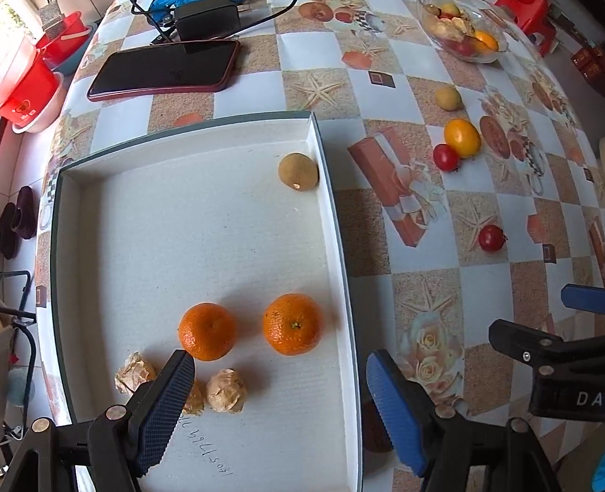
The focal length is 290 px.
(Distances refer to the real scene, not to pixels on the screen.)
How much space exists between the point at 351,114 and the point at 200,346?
205 millimetres

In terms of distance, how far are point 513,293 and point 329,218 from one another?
18.1 centimetres

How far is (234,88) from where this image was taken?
0.220m

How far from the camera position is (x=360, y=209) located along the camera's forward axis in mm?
202

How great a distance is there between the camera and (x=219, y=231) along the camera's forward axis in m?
0.189

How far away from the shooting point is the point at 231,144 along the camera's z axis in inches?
7.89

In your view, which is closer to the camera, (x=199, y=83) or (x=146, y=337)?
(x=146, y=337)

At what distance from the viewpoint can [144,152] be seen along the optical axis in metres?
0.180

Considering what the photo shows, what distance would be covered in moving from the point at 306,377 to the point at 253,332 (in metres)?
0.046

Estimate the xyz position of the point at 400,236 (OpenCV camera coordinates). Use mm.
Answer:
(72, -8, 200)

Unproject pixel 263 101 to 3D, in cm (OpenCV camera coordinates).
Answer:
(-3.0, -12.2, 21.7)

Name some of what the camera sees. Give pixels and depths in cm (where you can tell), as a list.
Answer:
- charger (208, 19)
- tan round fruit (297, 171): 18.0 cm
- phone (166, 73): 21.2 cm
- white tray (194, 224): 18.9 cm

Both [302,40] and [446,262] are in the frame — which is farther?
[302,40]

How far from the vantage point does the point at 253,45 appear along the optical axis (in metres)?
0.232

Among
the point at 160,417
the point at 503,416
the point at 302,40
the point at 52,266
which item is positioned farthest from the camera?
the point at 302,40

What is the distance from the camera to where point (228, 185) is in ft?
0.644

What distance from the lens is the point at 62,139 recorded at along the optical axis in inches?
7.80

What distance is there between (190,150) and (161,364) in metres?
0.156
